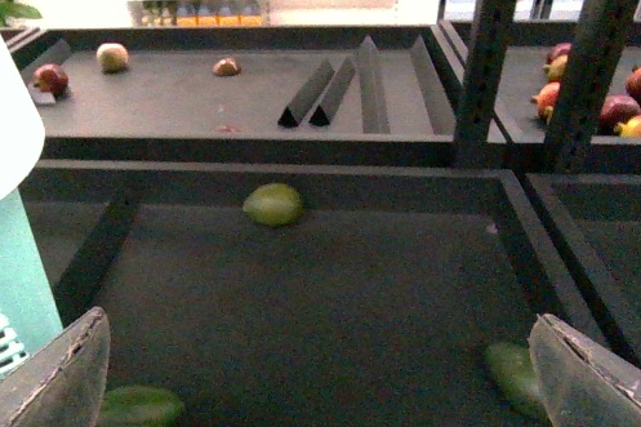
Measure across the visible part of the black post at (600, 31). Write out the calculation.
Real span ≈ 6.1 cm
Endpoints: (578, 24), (624, 40)
Span in the image = sqrt((624 - 578)^2 + (40 - 24)^2) = 49 px
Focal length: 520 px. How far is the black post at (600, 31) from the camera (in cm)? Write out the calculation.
Distance = focal length * real span / span in the image = 520 * 6.1 / 49 = 64.7 cm
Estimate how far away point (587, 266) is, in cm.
63.0
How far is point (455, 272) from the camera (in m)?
0.720
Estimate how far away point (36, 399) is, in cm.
7.4
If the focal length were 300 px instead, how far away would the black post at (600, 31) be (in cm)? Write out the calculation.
Distance = focal length * real span / span in the image = 300 * 6.1 / 49 = 37.3 cm
